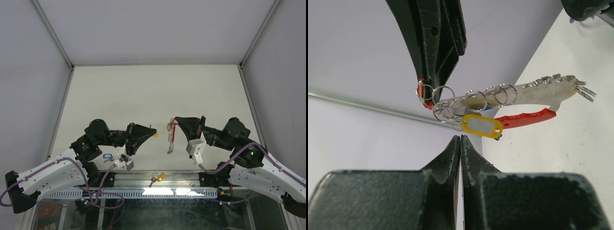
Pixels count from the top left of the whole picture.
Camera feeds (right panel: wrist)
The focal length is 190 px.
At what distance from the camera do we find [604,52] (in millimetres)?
397

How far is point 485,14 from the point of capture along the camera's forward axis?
63.2cm

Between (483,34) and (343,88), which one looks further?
(343,88)

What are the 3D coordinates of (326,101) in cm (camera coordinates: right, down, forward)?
(-65.2, -7.5, 89.3)

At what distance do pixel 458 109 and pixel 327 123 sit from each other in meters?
0.871

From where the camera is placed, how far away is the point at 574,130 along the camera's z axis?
428 mm

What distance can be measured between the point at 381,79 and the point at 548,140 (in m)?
0.705

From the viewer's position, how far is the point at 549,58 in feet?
1.893

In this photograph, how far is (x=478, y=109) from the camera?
192 mm

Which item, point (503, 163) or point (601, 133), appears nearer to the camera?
point (601, 133)

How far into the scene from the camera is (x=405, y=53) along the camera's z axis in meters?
0.729

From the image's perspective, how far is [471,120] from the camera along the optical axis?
0.653 ft

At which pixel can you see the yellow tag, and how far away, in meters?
[482, 125], 0.203 meters

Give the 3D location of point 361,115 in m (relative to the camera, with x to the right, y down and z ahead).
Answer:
(-0.486, -0.008, 0.911)

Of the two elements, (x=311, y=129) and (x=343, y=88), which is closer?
(x=311, y=129)

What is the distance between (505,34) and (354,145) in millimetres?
767

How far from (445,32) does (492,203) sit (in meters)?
0.208

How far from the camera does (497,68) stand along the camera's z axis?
77.9 centimetres
